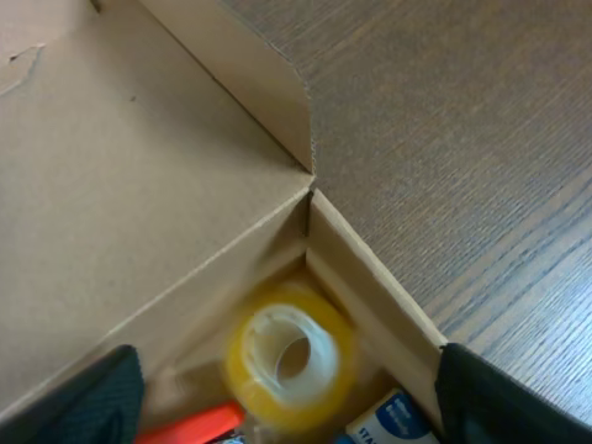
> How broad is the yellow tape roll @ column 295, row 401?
0.060 m
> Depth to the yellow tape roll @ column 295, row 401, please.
0.186 m
